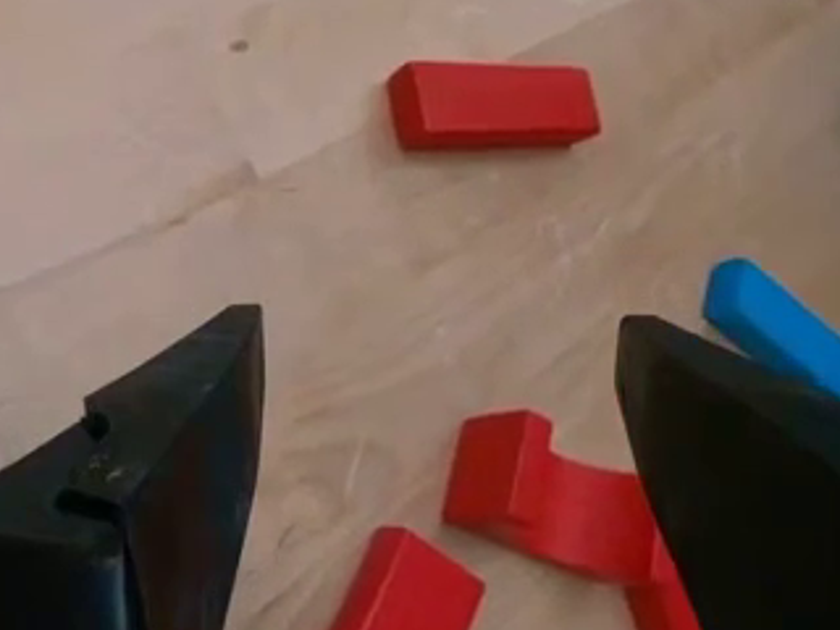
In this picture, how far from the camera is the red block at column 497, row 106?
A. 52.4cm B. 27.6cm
B

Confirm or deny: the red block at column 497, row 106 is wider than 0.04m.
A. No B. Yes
A

